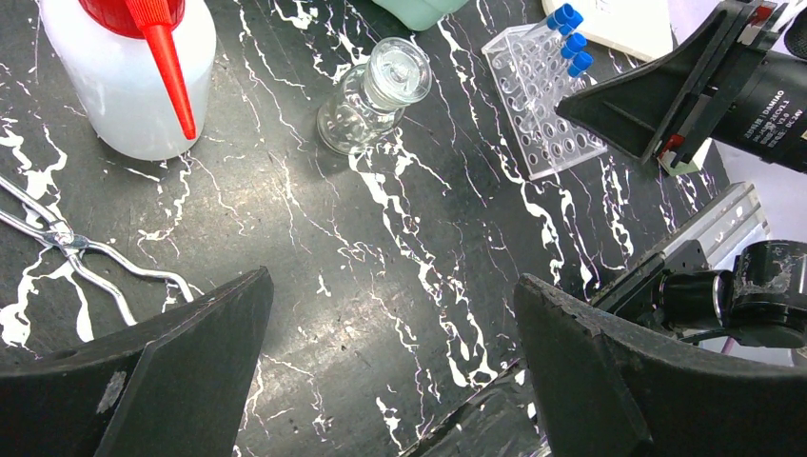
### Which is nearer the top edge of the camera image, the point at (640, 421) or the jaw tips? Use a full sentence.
The jaw tips are closer to the top edge than the point at (640, 421).

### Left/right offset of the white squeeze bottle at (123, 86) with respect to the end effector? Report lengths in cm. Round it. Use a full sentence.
Laterally, the white squeeze bottle at (123, 86) lies away from the gripper tips by 10 centimeters left.

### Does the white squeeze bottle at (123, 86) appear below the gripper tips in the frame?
No.

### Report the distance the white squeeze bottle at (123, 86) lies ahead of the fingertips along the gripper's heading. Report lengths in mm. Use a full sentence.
Along the gripper's pointing direction, the white squeeze bottle at (123, 86) lies ahead of the fingertips by 63 millimeters.

